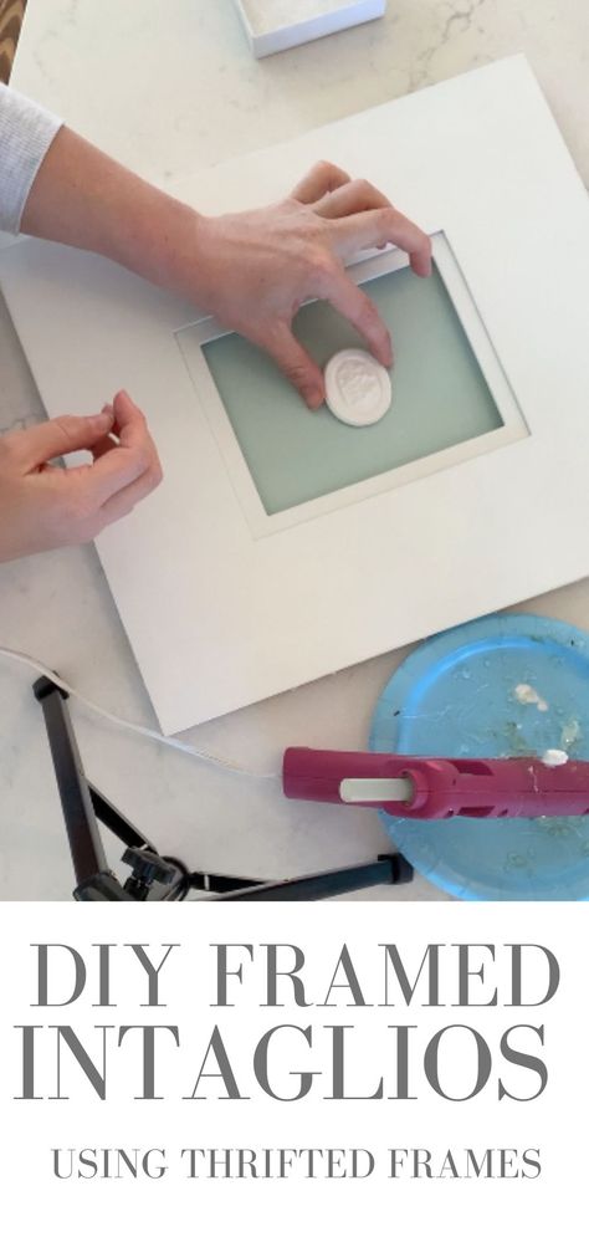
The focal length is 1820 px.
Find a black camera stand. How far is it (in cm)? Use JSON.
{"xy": [148, 855], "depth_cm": 99.4}
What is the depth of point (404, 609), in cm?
112.7
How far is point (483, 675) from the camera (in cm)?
112.7
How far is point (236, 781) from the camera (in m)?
1.130
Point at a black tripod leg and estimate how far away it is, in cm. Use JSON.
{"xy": [72, 785], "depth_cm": 106.2}
